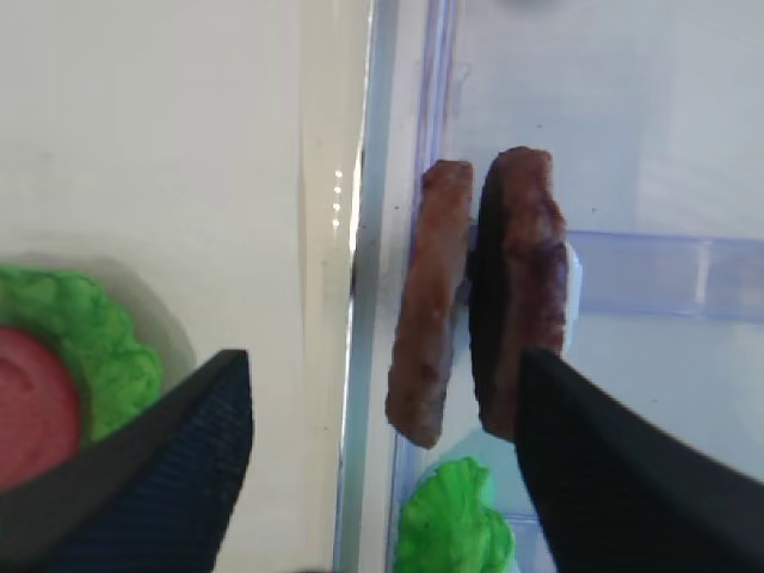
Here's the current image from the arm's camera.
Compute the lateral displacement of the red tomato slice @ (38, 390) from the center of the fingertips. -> Approximately 12.9 cm left.
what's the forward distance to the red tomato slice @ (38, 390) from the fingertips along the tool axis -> 8.5 cm more.
